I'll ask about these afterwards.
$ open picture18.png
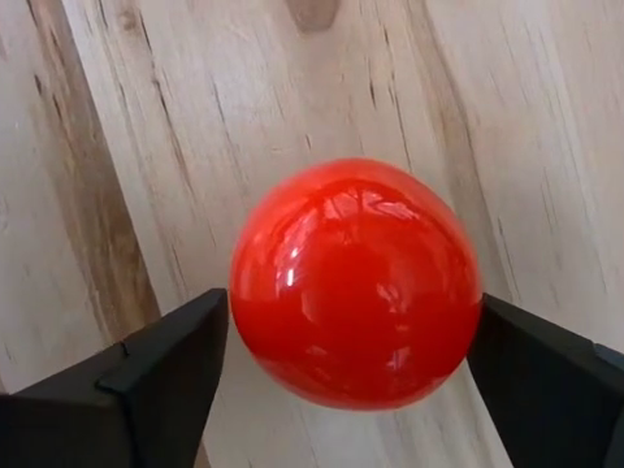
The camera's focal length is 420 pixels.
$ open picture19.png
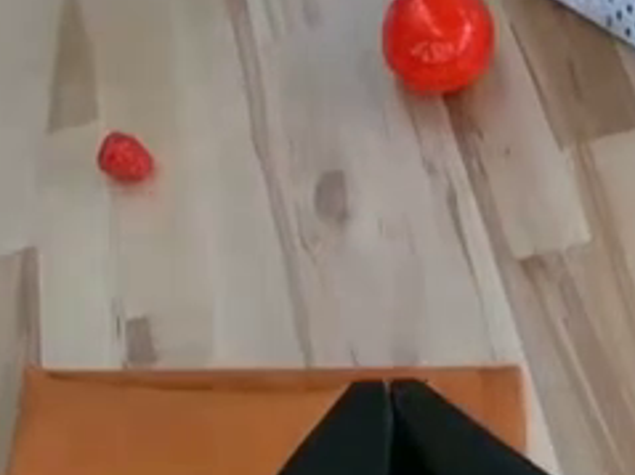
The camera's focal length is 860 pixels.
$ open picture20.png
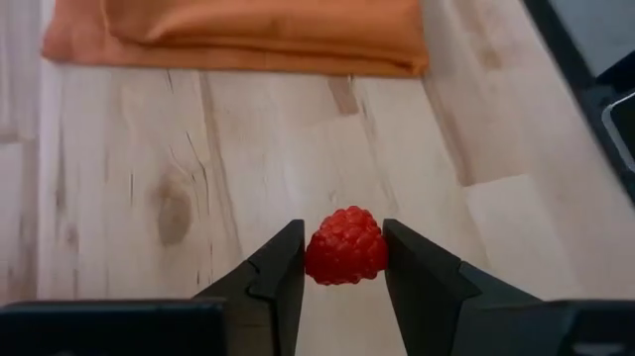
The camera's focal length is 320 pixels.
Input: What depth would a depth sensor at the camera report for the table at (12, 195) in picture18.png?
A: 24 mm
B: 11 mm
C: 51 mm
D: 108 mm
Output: D
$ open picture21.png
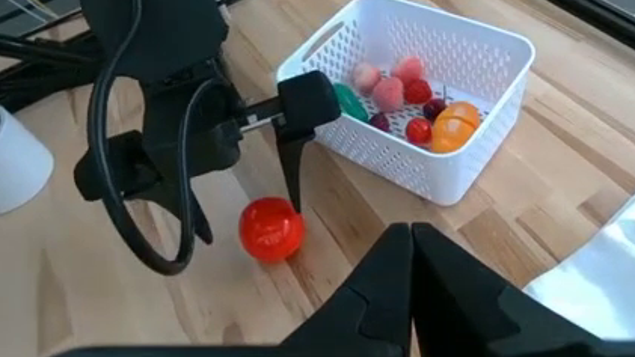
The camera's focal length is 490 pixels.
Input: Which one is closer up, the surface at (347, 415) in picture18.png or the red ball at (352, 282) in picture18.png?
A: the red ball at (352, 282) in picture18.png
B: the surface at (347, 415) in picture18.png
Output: A
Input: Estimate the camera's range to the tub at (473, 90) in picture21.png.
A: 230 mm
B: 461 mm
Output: B
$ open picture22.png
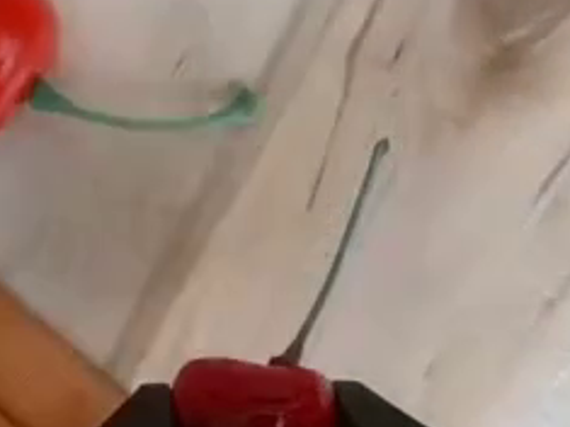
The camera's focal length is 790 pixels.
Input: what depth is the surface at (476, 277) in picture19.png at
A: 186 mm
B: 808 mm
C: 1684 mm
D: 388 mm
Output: D
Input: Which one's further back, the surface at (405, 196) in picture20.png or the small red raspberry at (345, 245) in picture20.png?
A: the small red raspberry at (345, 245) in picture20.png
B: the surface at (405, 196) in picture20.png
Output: B
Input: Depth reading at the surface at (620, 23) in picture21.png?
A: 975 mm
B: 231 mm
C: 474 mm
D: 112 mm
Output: C
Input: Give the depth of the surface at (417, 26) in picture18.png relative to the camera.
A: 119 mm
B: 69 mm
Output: A
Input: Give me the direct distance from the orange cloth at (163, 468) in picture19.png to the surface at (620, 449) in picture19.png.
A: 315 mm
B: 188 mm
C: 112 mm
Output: B
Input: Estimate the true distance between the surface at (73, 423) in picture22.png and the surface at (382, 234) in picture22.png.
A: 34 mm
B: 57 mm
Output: B
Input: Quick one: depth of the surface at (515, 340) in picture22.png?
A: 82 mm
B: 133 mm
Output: B
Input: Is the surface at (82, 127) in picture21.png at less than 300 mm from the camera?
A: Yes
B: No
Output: B
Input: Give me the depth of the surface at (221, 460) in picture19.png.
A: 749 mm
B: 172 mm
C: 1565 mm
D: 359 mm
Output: D
